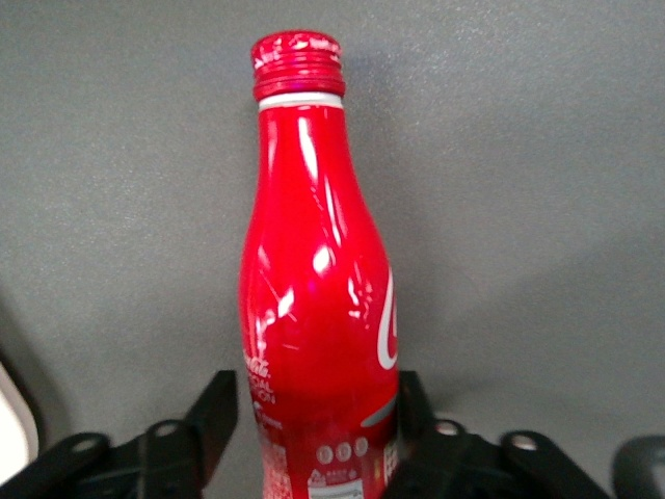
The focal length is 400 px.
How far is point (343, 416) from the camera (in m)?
0.113
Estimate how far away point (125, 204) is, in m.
0.158
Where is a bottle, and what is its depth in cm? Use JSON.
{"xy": [315, 293], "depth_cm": 10.9}
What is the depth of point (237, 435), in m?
0.172
